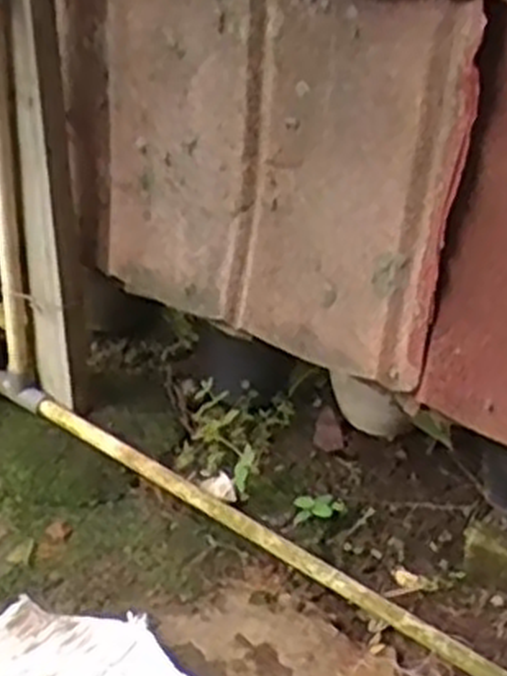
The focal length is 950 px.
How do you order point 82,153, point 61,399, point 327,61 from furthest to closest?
1. point 61,399
2. point 82,153
3. point 327,61

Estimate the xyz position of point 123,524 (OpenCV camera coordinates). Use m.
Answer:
(-0.161, 0.232, 1.176)

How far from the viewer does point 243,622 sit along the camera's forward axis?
1041mm

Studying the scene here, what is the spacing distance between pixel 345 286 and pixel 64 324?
1.214 ft

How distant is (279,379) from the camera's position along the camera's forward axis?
131.5 centimetres

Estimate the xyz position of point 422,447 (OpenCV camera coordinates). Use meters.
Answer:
(0.240, 0.155, 1.321)

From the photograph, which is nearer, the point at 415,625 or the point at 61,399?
the point at 415,625

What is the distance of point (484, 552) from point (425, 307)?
0.364 m

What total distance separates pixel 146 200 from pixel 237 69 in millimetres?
213

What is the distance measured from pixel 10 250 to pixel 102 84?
23.6cm

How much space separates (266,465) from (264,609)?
0.833ft

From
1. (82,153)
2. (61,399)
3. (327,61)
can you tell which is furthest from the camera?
(61,399)

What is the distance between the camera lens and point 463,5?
771mm

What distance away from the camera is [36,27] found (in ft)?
3.317

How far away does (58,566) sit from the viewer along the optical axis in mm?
1127

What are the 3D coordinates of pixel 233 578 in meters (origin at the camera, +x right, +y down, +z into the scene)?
(-0.024, 0.289, 1.120)

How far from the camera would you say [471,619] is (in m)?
1.082

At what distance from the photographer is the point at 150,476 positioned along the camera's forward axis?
1.185 metres

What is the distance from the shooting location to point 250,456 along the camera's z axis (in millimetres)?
1252

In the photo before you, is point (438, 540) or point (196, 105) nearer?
point (196, 105)

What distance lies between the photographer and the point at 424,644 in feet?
3.304

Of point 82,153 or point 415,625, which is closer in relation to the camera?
point 415,625

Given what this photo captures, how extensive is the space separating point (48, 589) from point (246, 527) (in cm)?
24.1
